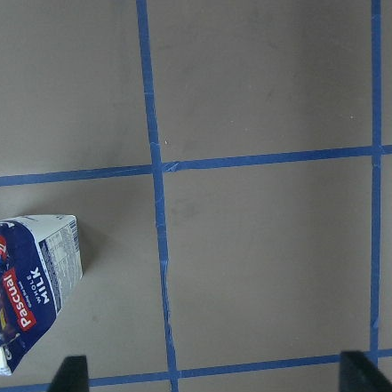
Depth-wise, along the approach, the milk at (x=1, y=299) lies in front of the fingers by 0.109 m.
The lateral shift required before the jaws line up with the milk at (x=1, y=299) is 0.130 m to the left.
